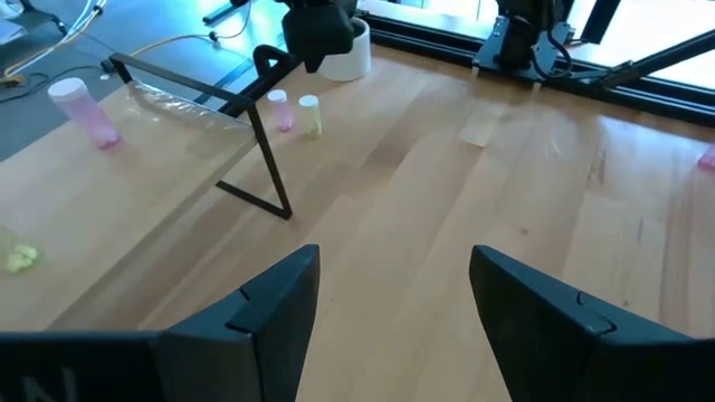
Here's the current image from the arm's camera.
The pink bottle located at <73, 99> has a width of 0.026 metres.
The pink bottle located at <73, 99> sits 0.308 metres from the camera.
